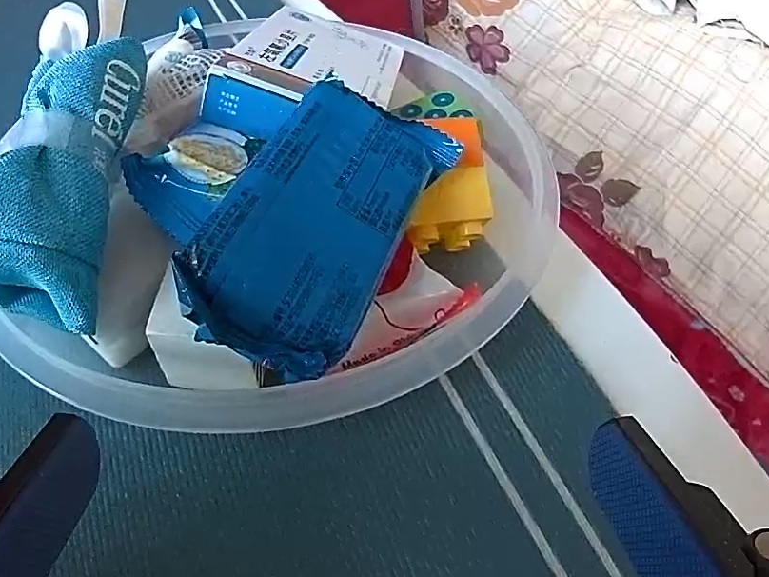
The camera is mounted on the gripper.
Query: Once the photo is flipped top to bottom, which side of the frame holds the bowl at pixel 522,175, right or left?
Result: right
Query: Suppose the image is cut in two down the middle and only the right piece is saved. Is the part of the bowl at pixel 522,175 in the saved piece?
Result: yes
